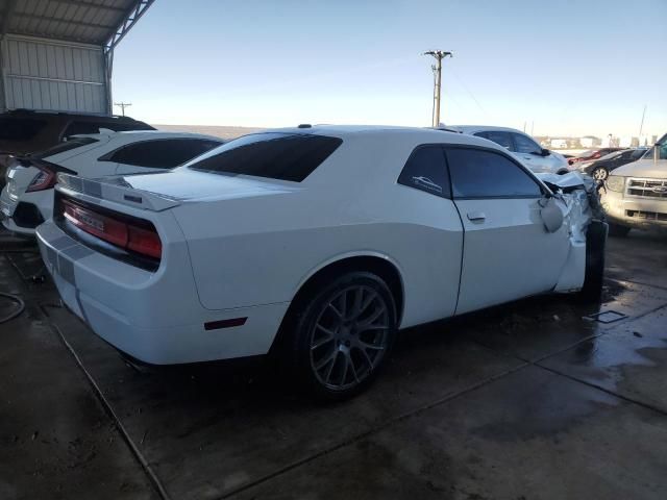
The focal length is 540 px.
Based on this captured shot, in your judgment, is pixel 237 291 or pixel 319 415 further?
pixel 319 415

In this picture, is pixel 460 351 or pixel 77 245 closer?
pixel 77 245

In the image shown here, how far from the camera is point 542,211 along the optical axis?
3.94m

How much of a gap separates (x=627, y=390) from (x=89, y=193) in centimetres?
327

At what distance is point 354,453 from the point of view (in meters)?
2.49

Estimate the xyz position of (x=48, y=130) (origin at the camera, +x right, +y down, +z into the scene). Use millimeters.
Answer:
(-3726, -1560, 7004)

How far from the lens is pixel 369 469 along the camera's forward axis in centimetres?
238

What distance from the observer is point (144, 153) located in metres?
5.91

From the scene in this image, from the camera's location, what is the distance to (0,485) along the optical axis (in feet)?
7.34

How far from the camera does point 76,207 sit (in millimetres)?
3041

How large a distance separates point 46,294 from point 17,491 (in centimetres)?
291

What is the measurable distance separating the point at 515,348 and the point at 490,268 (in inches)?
25.9

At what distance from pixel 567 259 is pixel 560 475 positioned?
232 centimetres

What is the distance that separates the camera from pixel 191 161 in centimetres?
385

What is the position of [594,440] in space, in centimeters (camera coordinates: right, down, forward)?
(128, 93, 263)

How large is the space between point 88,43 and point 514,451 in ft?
56.9

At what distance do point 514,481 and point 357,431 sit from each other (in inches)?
29.8

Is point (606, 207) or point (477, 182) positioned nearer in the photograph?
point (477, 182)

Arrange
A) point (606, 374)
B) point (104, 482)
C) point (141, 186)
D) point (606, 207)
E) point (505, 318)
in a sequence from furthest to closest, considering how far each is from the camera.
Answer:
point (606, 207)
point (505, 318)
point (606, 374)
point (141, 186)
point (104, 482)

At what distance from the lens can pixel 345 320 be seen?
285 cm

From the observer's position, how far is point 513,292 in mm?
3842

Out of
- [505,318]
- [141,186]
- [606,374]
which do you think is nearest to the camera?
[141,186]

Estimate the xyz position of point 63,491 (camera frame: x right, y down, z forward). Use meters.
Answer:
(-1.11, 0.99, 2.21)
